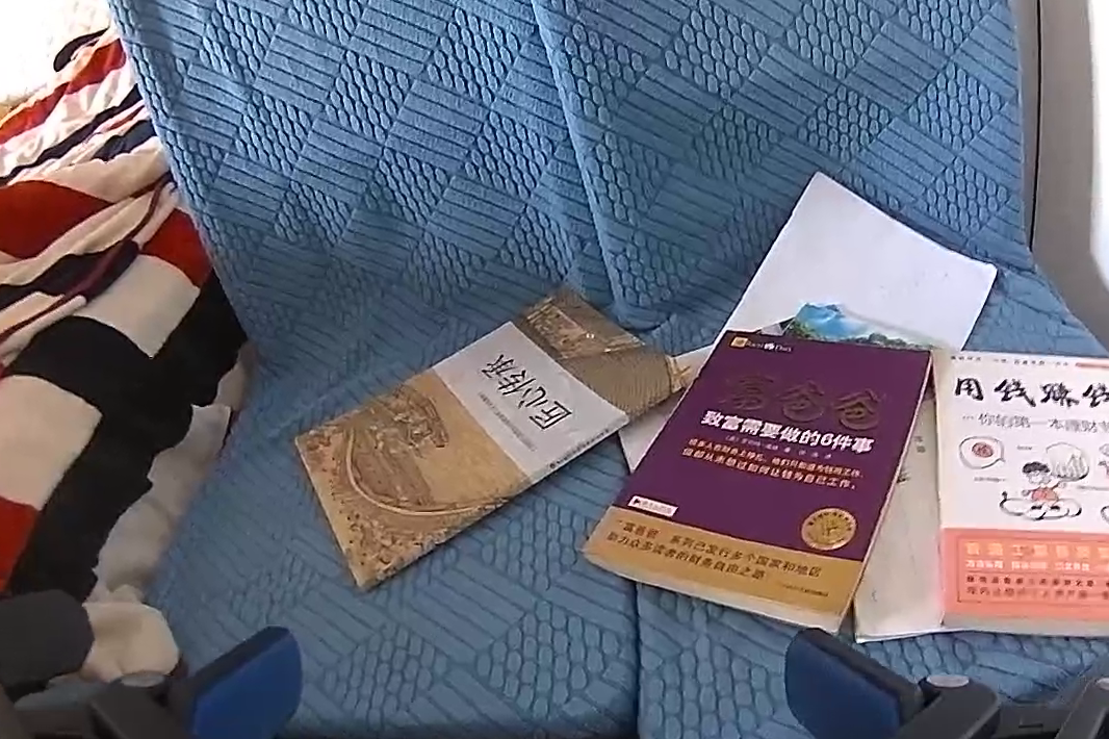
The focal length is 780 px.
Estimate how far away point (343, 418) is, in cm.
57.6
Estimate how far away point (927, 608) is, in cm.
33.1
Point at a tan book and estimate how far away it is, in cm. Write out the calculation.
Location: (475, 448)
Edge pixels: (326, 517), (640, 341)
Size in pixels = sqrt((640 - 326)^2 + (517 - 341)^2) = 360 px
True size ≈ 24.7 cm
Depth = focal length * true size / size in pixels = 780 * 24.7 / 360 = 53.5 cm
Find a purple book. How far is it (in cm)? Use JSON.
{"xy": [772, 474], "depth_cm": 40.6}
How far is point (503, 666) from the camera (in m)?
0.387
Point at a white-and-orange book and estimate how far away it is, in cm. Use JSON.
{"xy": [1053, 484], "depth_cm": 34.4}
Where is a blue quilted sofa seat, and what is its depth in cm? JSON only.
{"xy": [429, 642], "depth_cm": 41.2}
